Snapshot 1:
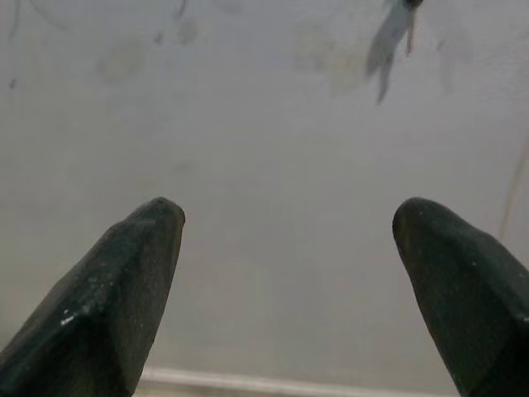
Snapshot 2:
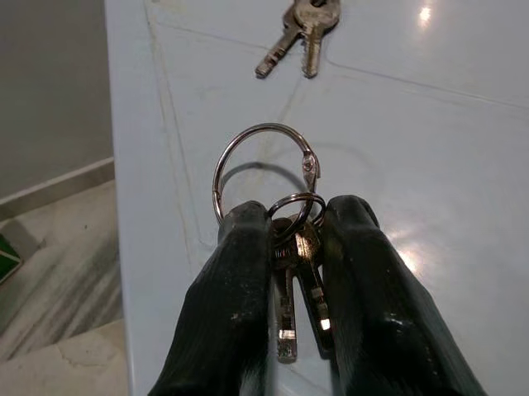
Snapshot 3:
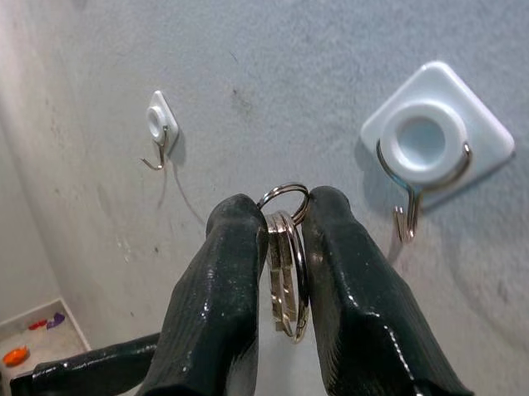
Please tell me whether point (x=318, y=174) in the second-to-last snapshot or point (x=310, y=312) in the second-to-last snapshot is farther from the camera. Point (x=318, y=174) in the second-to-last snapshot.
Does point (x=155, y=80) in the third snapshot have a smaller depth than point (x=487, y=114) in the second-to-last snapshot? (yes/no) No.
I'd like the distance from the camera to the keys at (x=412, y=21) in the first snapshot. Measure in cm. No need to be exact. 38 centimetres.
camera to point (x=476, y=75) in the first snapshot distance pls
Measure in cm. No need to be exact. 40 centimetres.
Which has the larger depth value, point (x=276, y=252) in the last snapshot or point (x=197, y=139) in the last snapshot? Point (x=197, y=139) in the last snapshot.
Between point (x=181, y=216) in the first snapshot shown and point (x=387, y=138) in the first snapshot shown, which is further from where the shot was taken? Point (x=387, y=138) in the first snapshot shown.
